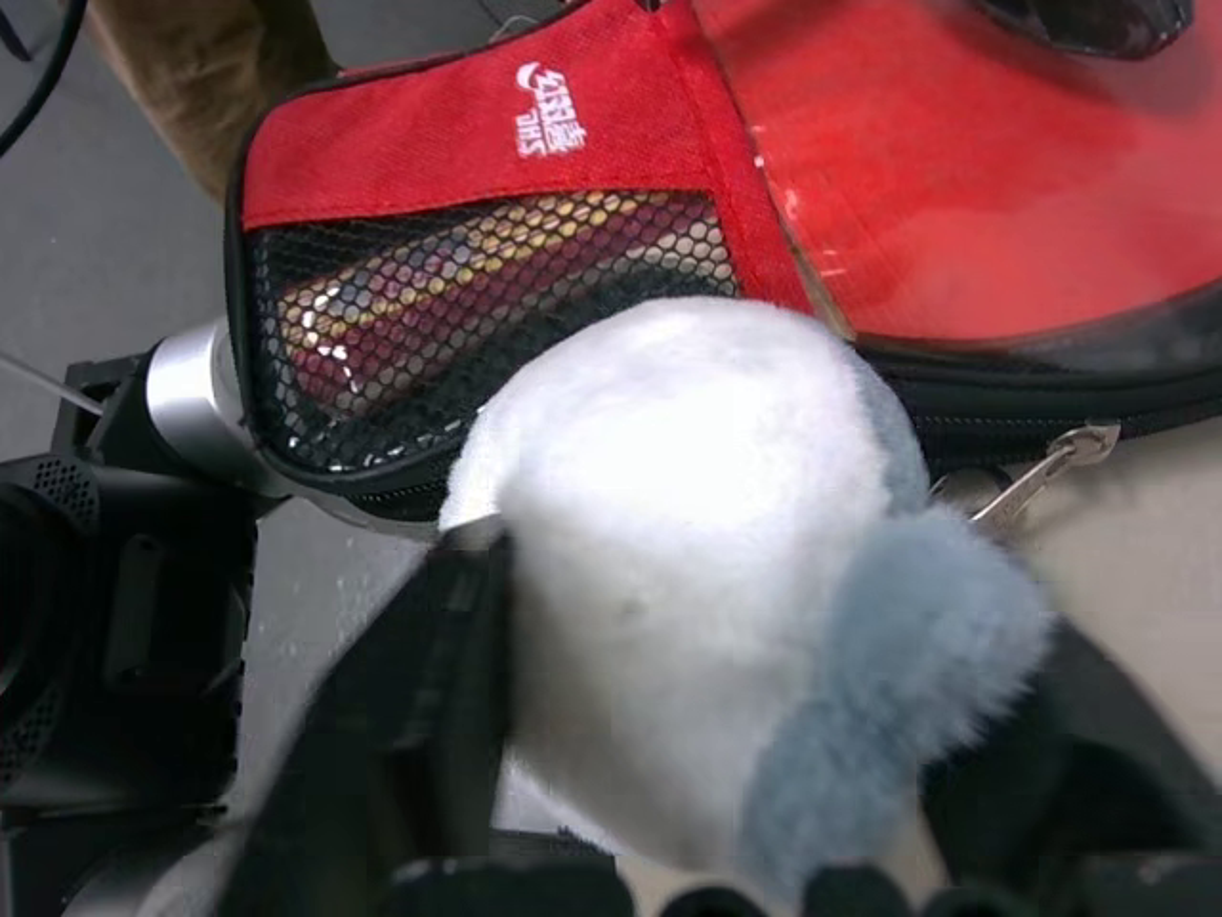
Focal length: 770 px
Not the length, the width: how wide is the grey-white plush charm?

6.0 cm.

